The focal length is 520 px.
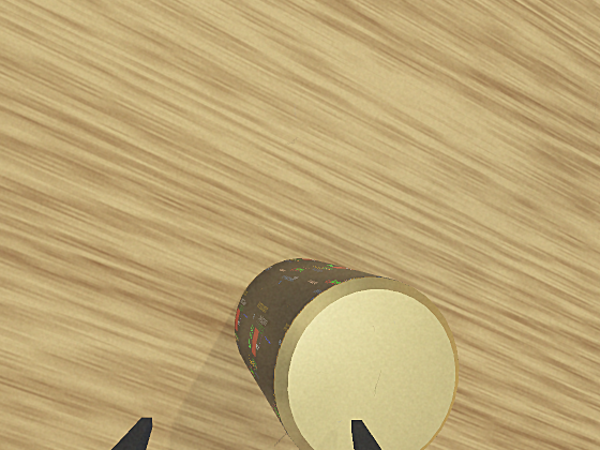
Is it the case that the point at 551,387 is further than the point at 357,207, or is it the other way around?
the point at 551,387

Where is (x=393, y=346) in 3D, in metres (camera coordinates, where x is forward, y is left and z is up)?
(0.195, -0.035, -0.045)

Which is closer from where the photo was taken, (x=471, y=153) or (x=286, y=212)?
(x=286, y=212)

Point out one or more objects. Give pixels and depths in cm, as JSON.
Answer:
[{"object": "can", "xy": [347, 359], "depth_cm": 19.0}]

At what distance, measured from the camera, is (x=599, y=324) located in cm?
35.4

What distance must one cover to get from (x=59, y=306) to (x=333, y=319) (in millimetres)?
157

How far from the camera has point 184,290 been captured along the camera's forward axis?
282 mm

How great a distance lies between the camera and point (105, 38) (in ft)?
0.887

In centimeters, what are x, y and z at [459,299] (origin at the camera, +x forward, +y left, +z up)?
(32.6, -9.8, -4.6)

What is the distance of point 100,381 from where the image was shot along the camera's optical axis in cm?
27.1

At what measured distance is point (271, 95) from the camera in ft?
0.965

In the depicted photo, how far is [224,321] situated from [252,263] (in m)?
0.036

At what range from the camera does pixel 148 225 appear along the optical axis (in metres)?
0.277

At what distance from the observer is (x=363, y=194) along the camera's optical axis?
1.015 ft

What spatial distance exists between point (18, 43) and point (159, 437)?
218 mm

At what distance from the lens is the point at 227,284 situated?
0.946ft

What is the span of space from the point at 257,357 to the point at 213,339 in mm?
75
